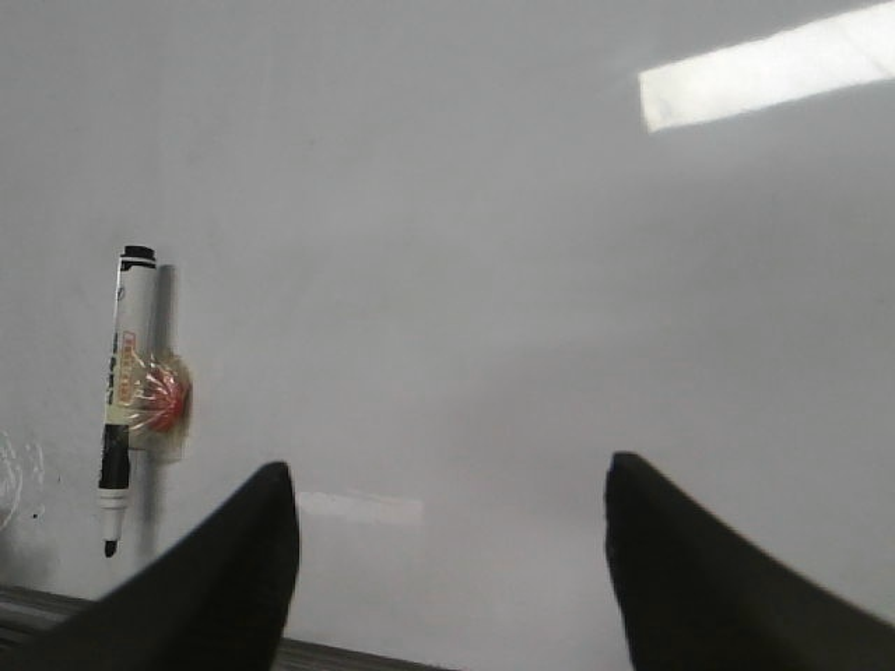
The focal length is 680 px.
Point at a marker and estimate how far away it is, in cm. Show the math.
Location: (134, 297)
Endpoints: (110, 555), (140, 247)
Apparent size = √((140 − 110)² + (555 − 247)²) = 309 px
Real size ≈ 15.1 cm
Distance from the camera = focal length × real size / apparent size = 680 × 15.1 / 309 = 33.2 cm
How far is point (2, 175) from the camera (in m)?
0.409
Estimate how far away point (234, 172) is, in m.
0.325
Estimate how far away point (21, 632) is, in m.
0.359
